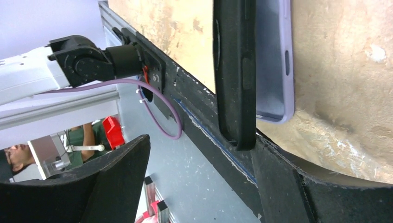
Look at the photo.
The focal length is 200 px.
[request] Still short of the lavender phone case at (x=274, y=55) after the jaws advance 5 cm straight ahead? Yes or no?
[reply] yes
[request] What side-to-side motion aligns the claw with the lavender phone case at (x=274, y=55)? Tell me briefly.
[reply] Close to 6.4 cm right.
